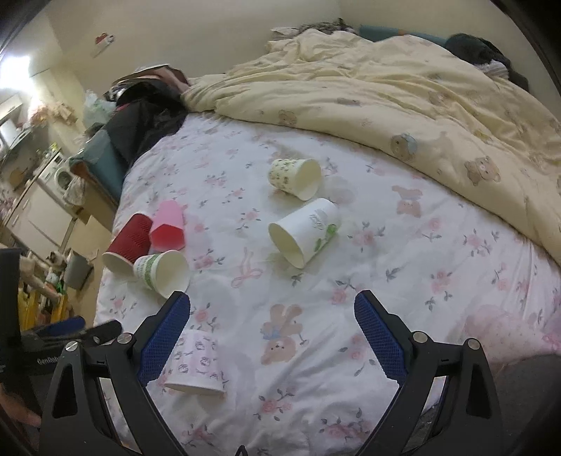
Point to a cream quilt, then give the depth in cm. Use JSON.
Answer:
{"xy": [403, 91], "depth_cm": 38.7}

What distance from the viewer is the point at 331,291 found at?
10.02 inches

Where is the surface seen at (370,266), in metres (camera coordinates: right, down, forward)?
(0.127, 0.042, 0.256)

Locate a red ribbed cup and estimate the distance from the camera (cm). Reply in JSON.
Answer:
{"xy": [128, 242], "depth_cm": 32.7}

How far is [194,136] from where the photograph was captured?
63.2cm

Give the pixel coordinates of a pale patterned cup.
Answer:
[196,365]

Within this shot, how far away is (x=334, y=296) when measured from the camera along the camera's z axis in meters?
0.25

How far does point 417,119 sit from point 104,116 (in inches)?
53.07

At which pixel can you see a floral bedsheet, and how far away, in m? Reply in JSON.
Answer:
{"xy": [316, 281], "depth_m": 0.269}

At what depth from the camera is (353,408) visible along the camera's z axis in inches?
6.00

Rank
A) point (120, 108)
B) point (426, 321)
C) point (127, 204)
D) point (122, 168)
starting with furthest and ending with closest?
point (120, 108), point (122, 168), point (127, 204), point (426, 321)

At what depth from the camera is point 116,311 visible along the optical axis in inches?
12.19

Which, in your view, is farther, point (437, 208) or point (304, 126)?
point (304, 126)

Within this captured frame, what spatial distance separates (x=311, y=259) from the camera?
0.943ft

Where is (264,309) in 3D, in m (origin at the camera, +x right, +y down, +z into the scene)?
(-0.010, 0.097, 0.264)

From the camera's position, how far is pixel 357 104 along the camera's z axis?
37.8 cm

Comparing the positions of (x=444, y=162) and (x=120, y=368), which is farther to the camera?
(x=444, y=162)

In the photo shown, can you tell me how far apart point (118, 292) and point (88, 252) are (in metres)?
1.57

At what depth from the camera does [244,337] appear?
247 mm

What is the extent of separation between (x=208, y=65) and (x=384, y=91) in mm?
1314

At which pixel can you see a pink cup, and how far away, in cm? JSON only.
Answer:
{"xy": [167, 226], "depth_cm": 32.8}

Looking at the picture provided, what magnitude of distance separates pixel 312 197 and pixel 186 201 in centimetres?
26.6
